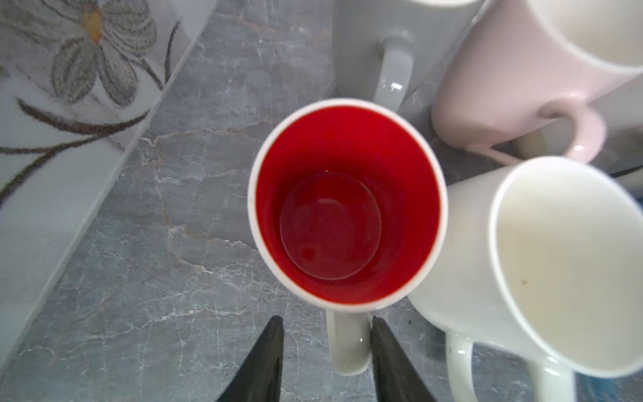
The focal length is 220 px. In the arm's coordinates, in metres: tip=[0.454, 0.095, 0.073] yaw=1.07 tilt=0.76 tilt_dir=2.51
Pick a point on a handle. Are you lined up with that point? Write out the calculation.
Handle: pixel (396, 70)
Going straight down, the gripper lands at: (315, 303)
Error right in the picture ~ 0.029 m
Error up in the picture ~ 0.103 m
Picture right, in the arm's axes = (cos(yaw), sin(yaw)) = (cos(1.07), sin(1.07)) = (0.480, 0.877)
Picture up, in the arm's axes = (-sin(yaw), cos(yaw)) = (-0.877, 0.480)
Move = error right * picture right + error up * picture up = 0.029 * (0.480, 0.877) + 0.103 * (-0.877, 0.480) = (-0.076, 0.075) m
New position = tip + move = (0.454, 0.095) + (-0.076, 0.075) = (0.378, 0.170) m
Distance to move = sqrt((-0.076)**2 + 0.075**2) = 0.107 m
Lined up (within 0.02 m)? 0.107 >= 0.02, so no
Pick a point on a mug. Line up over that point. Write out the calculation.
Mug: pixel (570, 245)
Going straight down, the gripper lands at: (315, 303)
Error right in the picture ~ 0.129 m
Error up in the picture ~ 0.032 m
Picture right, in the arm's axes = (cos(yaw), sin(yaw)) = (cos(1.07), sin(1.07)) = (0.480, 0.877)
Picture up, in the arm's axes = (-sin(yaw), cos(yaw)) = (-0.877, 0.480)
Move = error right * picture right + error up * picture up = 0.129 * (0.480, 0.877) + 0.032 * (-0.877, 0.480) = (0.034, 0.128) m
New position = tip + move = (0.454, 0.095) + (0.034, 0.128) = (0.488, 0.223) m
Distance to move = sqrt(0.034**2 + 0.128**2) = 0.132 m
Lined up before moving (within 0.02 m)? 0.132 >= 0.02, so no
